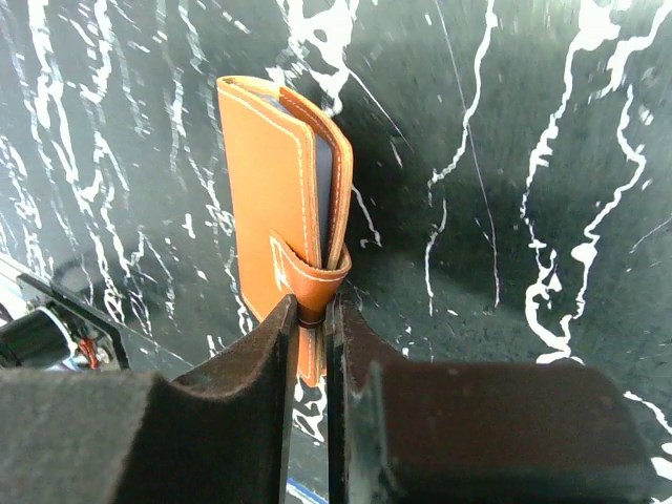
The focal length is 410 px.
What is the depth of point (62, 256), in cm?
39.5
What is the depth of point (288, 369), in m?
0.10
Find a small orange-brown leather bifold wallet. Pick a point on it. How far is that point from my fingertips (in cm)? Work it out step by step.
Where the fingertips would meet: at (314, 302), depth ≈ 14.9 cm
Small orange-brown leather bifold wallet: at (288, 152), depth ≈ 11.8 cm
Forward = object depth - fingertip depth = 11.8 - 14.9 = -3.1 cm
Right of the fingertips ≈ -0.6 cm
Down from the fingertips ≈ -4.6 cm
Straight-line distance = sqrt(forward^2 + right^2 + down^2) = sqrt((-3.1)^2 + (-0.6)^2 + (-4.6)^2) = 5.6 cm
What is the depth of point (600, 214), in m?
0.13
